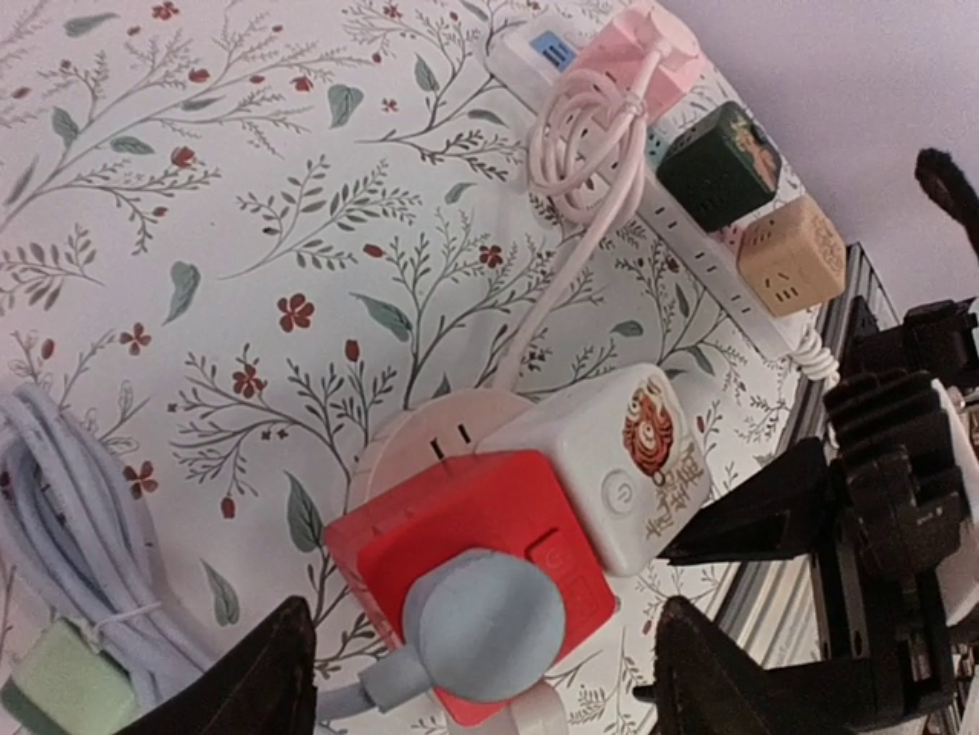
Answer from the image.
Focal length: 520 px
Projected onto the approach axis, the distance from the fingertips to the pink plug comes to 22.7 cm.
In the left-right direction, the pink plug is displaced from the claw by 8.6 cm to the right.
In the gripper's frame, the pink plug sits relative to its pointing line, up or down, at 15.3 cm up.
